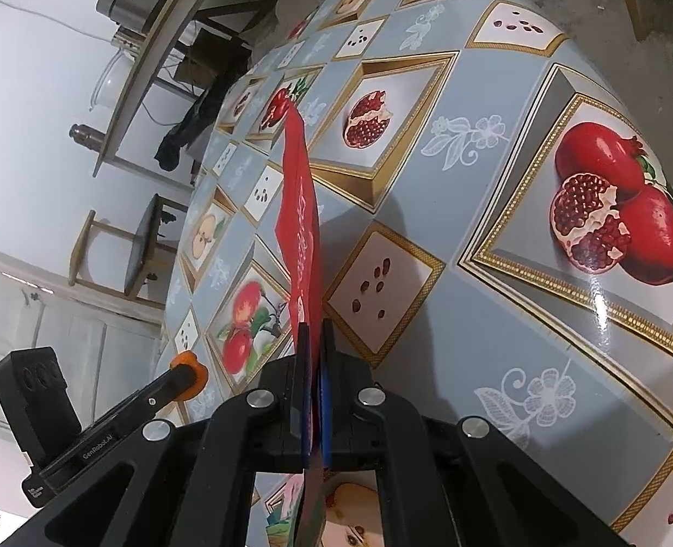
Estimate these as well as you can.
### Estimate the extra distance from the camera to the spot at (143, 223) compared with the spot at (282, 315).
(1) 44.8 in
(2) 78.0 in
(3) 135.9 in
(4) 236.6 in
1

### Am I right that the spot at (331, 41) is closer to the camera than the spot at (158, 121), or not?
(1) Yes
(2) No
1

### In terms of distance from the camera, does the spot at (395, 297) exceed the spot at (379, 459)?
(1) Yes
(2) No
1

### Estimate how far from the lens the spot at (434, 117) is.
(1) 11.7 in
(2) 17.9 in
(3) 7.6 in
3

